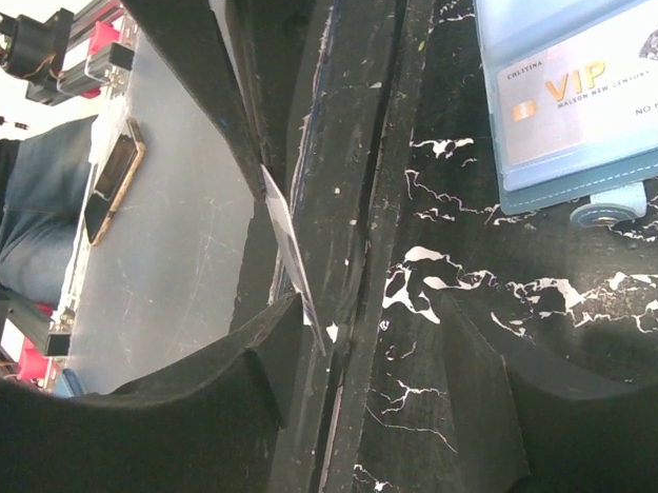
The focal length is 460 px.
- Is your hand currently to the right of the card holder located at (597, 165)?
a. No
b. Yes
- a.
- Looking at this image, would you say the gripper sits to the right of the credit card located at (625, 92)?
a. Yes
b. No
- b.
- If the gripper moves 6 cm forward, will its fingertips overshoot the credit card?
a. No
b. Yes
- a.
